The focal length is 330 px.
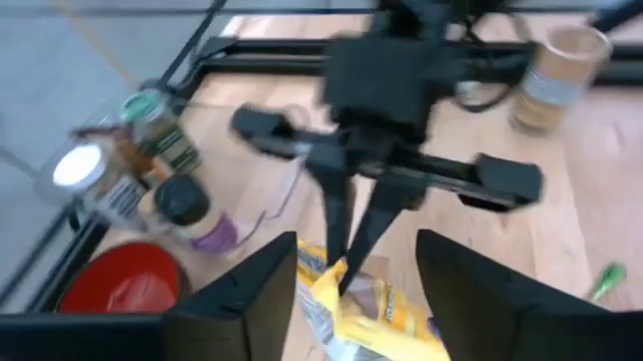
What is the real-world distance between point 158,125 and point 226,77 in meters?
0.218

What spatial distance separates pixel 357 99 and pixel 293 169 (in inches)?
11.01

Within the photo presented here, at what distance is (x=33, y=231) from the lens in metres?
1.481

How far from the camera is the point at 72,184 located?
308mm

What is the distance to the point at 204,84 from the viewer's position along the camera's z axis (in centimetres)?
54.7

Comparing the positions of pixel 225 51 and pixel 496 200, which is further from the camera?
pixel 225 51

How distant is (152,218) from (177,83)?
27.7 cm

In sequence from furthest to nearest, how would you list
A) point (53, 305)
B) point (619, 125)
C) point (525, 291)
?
1. point (619, 125)
2. point (53, 305)
3. point (525, 291)

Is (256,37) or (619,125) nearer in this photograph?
(619,125)

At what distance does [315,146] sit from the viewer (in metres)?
0.192

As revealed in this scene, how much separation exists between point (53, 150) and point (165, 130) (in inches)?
75.85

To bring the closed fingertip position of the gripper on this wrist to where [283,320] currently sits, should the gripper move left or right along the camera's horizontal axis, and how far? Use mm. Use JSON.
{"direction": "left", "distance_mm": 21}

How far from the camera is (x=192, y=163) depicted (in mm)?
431

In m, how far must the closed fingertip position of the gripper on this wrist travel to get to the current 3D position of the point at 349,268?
0.085

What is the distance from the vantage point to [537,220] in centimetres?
33.8

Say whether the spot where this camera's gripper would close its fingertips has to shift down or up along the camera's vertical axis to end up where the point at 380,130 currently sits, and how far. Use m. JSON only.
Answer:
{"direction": "up", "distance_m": 0.049}

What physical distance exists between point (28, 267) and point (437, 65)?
72.80 inches

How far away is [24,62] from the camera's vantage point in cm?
236.0

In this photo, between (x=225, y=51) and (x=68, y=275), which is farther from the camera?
(x=225, y=51)

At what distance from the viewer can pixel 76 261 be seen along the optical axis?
1.210 ft

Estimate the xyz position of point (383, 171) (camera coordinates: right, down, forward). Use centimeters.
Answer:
(3.3, -0.7, 18.2)

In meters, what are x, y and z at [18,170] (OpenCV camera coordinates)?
(-1.640, -0.069, 1.728)

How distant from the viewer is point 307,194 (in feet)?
1.300

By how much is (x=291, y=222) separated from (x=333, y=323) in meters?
0.202

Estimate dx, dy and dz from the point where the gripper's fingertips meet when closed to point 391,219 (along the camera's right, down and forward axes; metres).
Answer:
(0.028, 0.001, 0.075)

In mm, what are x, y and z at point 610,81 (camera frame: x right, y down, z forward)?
(376, -134, 423)

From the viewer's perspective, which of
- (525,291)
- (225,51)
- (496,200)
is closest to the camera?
(525,291)
